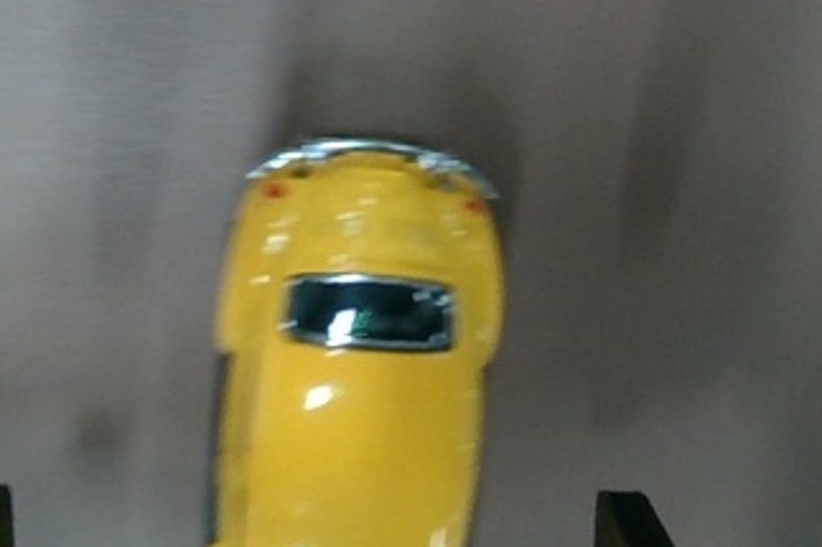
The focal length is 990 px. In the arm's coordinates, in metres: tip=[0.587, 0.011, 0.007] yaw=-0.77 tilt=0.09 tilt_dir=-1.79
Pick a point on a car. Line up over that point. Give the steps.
Car: at (349, 436)
Going straight down, the gripper lands at: (307, 513)
Error right in the picture: about 0.007 m
Error up in the picture: about 0.023 m
Picture right, in the arm's axes = (cos(yaw), sin(yaw)) = (cos(-0.77), sin(-0.77)) = (0.718, -0.696)
Picture up, in the arm's axes = (-sin(yaw), cos(yaw)) = (0.696, 0.718)
Move = error right * picture right + error up * picture up = 0.007 * (0.718, -0.696) + 0.023 * (0.696, 0.718) = (0.021, 0.012) m
Target = tip + move = (0.587, 0.011) + (0.021, 0.012) = (0.608, 0.023) m
Length of the move = sqrt(0.021^2 + 0.012^2) = 0.024 m
Lined up to begin with (within 0.02 m)? 0.024 >= 0.02, so no
